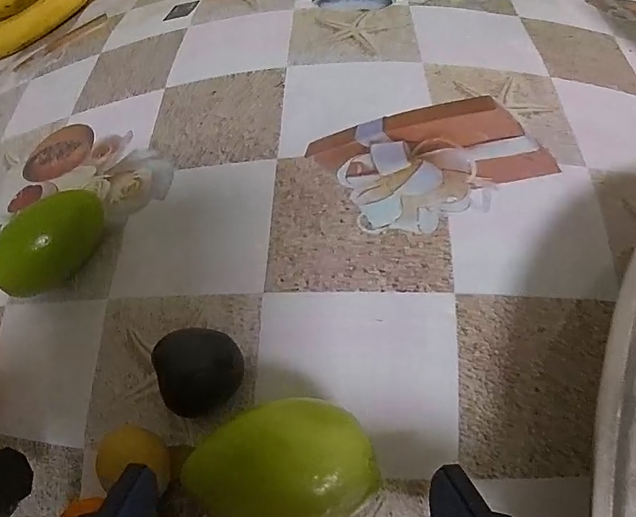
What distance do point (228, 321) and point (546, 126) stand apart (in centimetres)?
15.9

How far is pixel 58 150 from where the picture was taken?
215mm

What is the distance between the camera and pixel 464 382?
0.13 metres

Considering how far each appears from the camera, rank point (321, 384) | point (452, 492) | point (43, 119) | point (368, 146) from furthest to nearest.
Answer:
point (43, 119) → point (368, 146) → point (321, 384) → point (452, 492)

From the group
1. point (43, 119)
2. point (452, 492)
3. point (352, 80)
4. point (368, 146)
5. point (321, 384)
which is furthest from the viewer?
point (43, 119)

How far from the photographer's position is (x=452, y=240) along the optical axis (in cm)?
15.3

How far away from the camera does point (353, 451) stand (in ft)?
0.32

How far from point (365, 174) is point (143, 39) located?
190 mm

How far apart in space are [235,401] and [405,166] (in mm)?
108

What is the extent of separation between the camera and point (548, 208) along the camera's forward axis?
0.15 m

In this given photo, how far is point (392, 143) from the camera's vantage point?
0.18m

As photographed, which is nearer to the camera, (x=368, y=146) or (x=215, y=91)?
(x=368, y=146)

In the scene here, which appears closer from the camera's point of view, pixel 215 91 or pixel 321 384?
pixel 321 384

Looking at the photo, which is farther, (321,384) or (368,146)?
(368,146)

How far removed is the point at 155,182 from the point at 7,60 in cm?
28.9

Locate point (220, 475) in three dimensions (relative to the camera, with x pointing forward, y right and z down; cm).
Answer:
(9.9, -2.4, 5.3)

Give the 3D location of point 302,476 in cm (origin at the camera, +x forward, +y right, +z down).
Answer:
(9.2, -0.3, 4.9)

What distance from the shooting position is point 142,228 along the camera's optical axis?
176 mm

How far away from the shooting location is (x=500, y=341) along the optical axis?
0.440 ft

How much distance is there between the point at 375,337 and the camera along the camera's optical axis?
14.1 cm

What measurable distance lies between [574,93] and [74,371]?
0.26 meters

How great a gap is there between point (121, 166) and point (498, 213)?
6.56 inches

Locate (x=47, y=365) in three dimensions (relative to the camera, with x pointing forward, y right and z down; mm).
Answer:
(154, -111, 39)
